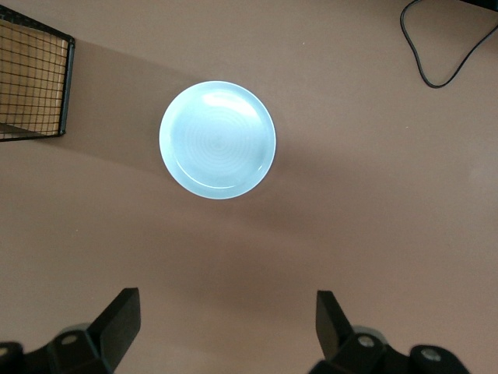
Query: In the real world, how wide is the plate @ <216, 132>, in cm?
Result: 18.7
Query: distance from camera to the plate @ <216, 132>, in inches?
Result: 19.2
